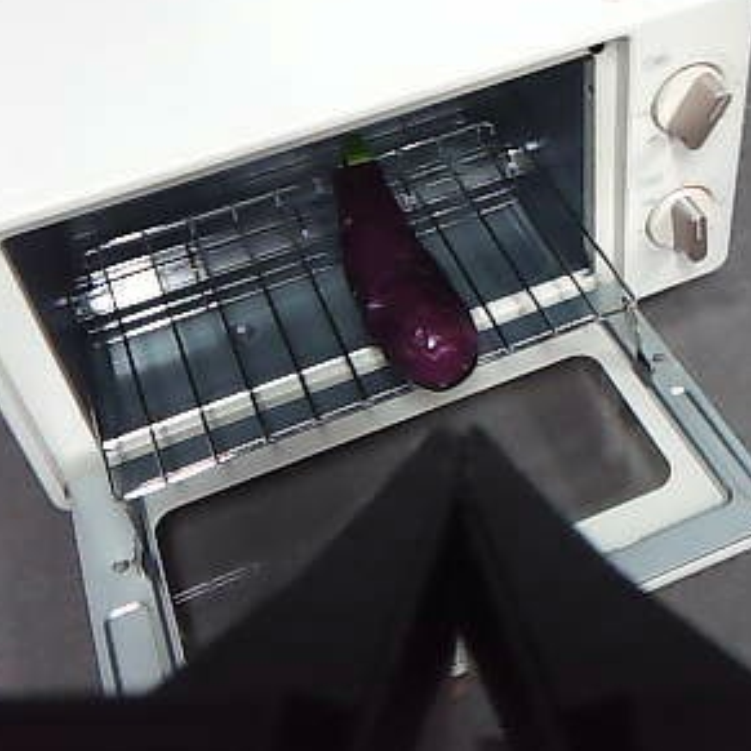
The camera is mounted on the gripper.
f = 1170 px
Would you mind estimating how wide the eggplant is, in inches? Just the number.
1.6
Range to the open door, in inches? Just the number.
19.9
How far from the open door located at (664, 520) is the eggplant located at (403, 287), in inches? Just the number.
5.9
Depth reading at the eggplant, in inches? Just the number.
20.3
